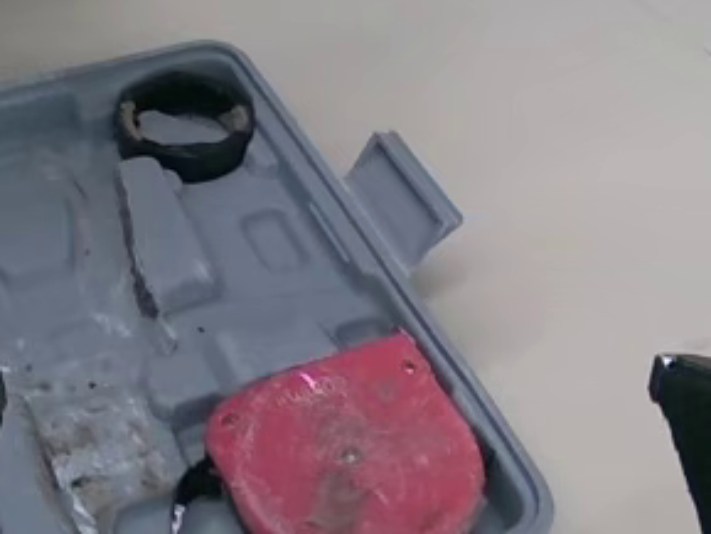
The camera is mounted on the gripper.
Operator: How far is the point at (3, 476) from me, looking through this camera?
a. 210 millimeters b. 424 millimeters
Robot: a.
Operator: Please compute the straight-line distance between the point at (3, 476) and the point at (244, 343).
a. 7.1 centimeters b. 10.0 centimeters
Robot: a.
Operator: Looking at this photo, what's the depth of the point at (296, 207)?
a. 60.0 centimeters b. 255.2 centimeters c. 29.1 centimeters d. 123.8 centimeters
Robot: c.
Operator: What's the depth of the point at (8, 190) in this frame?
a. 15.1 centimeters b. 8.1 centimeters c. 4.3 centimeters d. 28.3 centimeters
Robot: d.
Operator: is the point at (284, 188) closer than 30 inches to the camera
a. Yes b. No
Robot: a.
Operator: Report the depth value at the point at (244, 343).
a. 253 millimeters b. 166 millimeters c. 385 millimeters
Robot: a.
